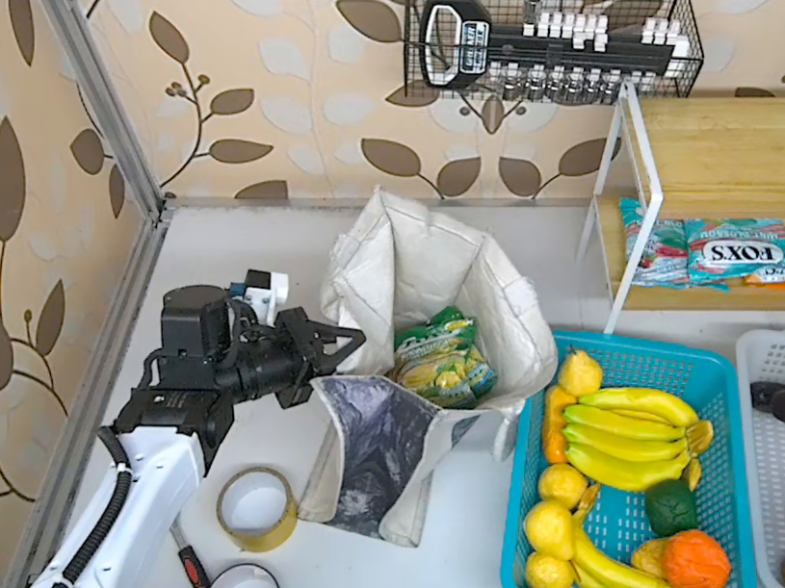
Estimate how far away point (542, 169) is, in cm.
122.4
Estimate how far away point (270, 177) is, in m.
1.24
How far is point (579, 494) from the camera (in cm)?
86.4
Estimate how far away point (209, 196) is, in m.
1.26
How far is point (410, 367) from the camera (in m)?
0.91
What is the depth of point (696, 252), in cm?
89.4
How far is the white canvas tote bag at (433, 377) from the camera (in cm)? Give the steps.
Actual span ≈ 40.2 cm
Edges: (417, 539), (449, 215)
Span in pixels = sqrt((449 - 417)^2 + (539 - 215)^2) = 326 px
Focal length ≈ 710 px
Distance from the camera = focal length * actual span / span in pixels = 710 * 40.2 / 326 = 87.6 cm
